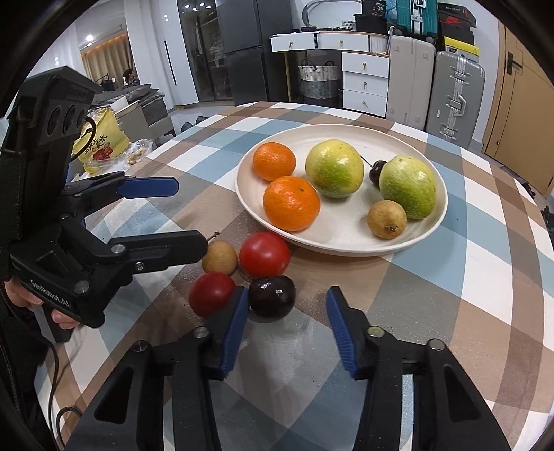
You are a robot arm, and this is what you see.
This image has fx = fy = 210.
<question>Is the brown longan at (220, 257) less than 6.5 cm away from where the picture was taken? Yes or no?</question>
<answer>No</answer>
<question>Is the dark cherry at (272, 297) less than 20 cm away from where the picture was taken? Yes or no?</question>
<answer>Yes</answer>
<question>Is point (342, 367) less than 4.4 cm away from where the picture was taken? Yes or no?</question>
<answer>No</answer>
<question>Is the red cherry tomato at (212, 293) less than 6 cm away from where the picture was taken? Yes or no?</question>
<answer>No</answer>
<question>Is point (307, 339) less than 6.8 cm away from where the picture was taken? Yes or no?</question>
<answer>No</answer>
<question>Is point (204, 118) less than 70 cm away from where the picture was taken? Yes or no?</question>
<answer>No</answer>
